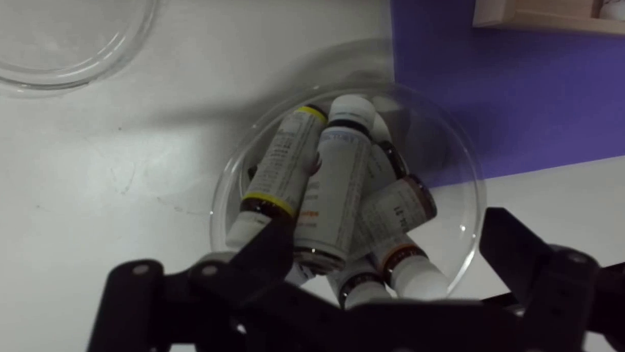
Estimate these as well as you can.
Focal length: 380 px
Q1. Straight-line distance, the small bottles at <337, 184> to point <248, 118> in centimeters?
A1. 7.8

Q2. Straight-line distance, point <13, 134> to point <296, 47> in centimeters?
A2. 15.2

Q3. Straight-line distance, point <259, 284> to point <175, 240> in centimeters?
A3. 14.2

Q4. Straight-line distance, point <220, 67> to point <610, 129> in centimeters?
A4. 25.6

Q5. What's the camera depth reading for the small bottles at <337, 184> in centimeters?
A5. 15.8

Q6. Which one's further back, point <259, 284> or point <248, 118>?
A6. point <248, 118>

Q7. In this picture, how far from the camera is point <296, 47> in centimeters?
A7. 20.4

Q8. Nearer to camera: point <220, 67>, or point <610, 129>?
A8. point <220, 67>

